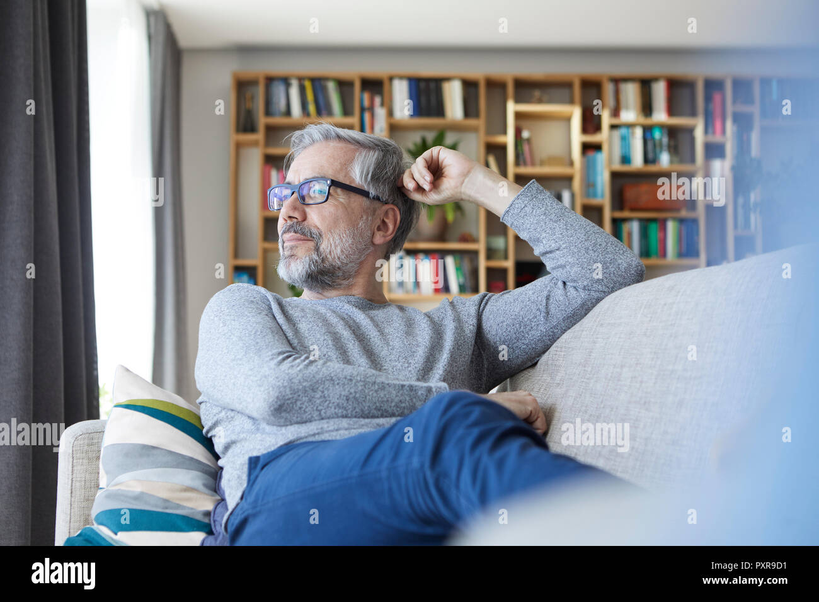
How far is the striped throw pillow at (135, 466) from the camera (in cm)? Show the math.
Opposite edges: (123, 366), (123, 546)
Physical span ≈ 31.4 cm
Apparent span = 546 − 366 = 180 px
Focal length ≈ 680 px
Depth = focal length × physical span / apparent span = 680 × 31.4 / 180 = 118.6 cm
